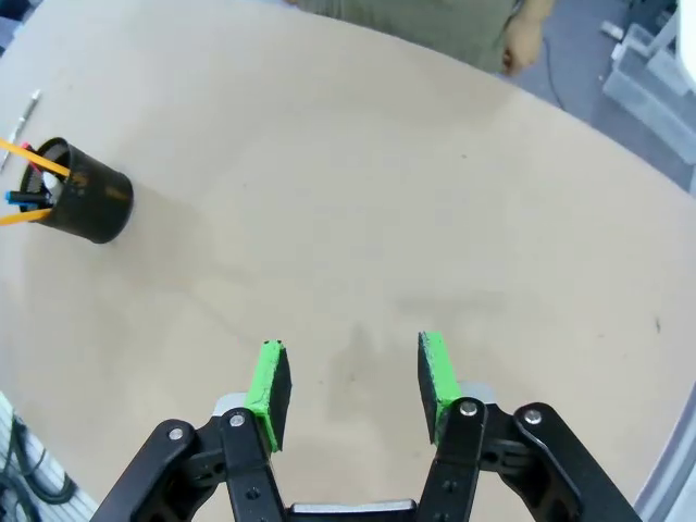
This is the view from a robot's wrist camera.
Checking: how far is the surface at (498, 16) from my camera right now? 42 cm
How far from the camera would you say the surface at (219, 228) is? 34 cm
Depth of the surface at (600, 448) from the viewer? 27 cm
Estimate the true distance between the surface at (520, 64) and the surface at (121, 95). 55 cm
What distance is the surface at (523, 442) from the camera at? 9 cm
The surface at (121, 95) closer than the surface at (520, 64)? Yes
